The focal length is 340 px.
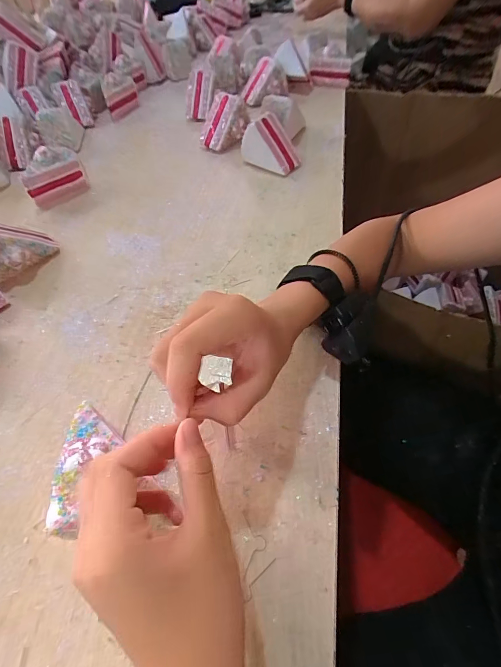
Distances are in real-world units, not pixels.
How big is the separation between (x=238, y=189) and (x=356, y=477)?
46.0cm

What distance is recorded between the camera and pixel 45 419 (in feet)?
1.010

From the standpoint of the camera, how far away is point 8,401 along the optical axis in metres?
0.321

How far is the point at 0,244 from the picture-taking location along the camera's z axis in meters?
0.392

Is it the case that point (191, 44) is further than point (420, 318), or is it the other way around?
point (191, 44)

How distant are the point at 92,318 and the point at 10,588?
0.237 meters

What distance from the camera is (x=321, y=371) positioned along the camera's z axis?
318 millimetres

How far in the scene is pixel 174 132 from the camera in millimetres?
634

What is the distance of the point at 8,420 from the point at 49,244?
0.238 meters

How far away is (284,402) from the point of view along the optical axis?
302 millimetres

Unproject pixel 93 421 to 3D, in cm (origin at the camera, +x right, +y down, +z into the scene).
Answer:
(-11.5, 6.5, 24.9)

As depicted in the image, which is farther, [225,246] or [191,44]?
[191,44]

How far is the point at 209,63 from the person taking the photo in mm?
696

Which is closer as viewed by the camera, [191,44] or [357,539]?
[357,539]

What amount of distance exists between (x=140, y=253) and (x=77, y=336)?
0.138 m

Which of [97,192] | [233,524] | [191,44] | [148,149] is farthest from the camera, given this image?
[191,44]

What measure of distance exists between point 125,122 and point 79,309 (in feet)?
1.609

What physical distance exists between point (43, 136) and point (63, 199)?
163 millimetres

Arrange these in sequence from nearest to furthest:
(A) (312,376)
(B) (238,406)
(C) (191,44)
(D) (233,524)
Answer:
(B) (238,406)
(D) (233,524)
(A) (312,376)
(C) (191,44)

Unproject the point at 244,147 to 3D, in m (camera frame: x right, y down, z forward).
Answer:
(-0.010, -0.287, 0.525)

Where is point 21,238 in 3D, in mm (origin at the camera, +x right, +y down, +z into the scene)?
(-277, -115, 412)

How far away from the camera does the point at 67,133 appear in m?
0.587

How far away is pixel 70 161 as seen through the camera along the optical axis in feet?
1.649
